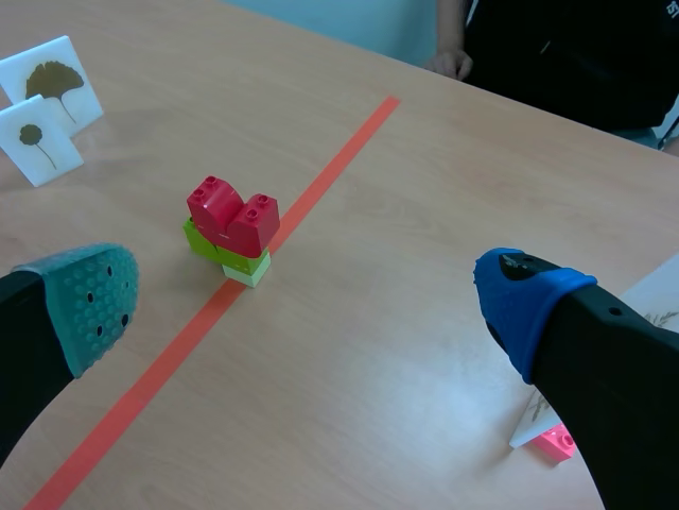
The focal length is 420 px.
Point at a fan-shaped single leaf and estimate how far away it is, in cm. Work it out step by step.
Location: (55, 79)
Opposite edges: (29, 77), (82, 85)
Span in pixels = √((82 - 29)² + (85 - 77)²) = 54 px
Real span ≈ 5.5 cm
Depth = focal length × real span / span in pixels = 420 × 5.5 / 54 = 42.8 cm
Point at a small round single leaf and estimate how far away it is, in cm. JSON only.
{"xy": [30, 134], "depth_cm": 41.1}
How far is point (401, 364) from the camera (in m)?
0.355
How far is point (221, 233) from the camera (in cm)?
33.6
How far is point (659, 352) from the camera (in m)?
0.062
